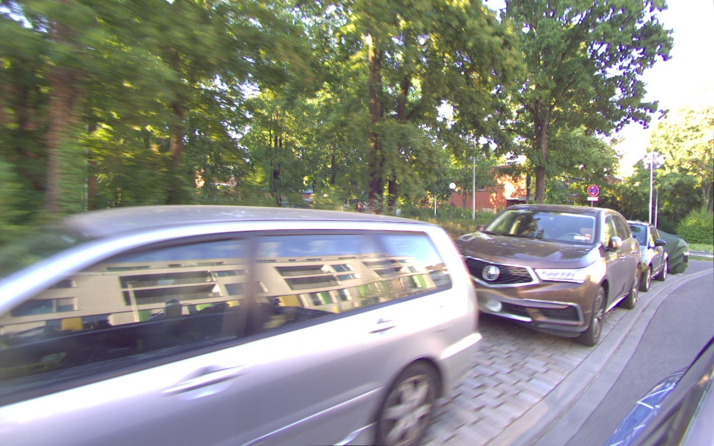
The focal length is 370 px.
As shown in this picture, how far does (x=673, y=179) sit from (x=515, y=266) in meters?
32.7

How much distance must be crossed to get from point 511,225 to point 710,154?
3246 centimetres

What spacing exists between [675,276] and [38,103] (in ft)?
52.0

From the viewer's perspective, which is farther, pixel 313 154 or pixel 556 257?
pixel 313 154

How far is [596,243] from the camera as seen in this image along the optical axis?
15.4 ft

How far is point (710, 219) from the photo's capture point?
2631 cm

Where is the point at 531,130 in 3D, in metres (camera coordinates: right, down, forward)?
(7.19, -3.40, 14.78)

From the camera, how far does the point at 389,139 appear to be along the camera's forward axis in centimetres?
770

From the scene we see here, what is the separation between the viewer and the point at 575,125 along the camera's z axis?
1633cm

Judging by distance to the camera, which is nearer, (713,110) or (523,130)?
(523,130)

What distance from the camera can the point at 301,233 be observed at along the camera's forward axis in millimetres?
1893

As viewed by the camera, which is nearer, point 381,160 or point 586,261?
point 586,261

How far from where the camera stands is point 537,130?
14541 millimetres

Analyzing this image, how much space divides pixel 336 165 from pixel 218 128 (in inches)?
709

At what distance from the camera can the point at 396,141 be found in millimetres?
7534

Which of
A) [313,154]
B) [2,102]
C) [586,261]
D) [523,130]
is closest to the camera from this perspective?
[586,261]

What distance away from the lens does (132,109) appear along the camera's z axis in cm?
488

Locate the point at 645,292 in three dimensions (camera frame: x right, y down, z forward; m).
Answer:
(6.08, 1.47, 7.65)

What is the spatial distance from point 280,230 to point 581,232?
19.4 ft

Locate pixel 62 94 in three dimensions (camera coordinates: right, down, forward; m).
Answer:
(-3.34, -1.38, 4.25)

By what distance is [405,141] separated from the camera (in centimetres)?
758

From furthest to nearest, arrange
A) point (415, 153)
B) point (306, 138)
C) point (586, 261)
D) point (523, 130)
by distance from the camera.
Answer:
point (523, 130) → point (306, 138) → point (415, 153) → point (586, 261)

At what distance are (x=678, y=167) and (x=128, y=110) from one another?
1551 inches
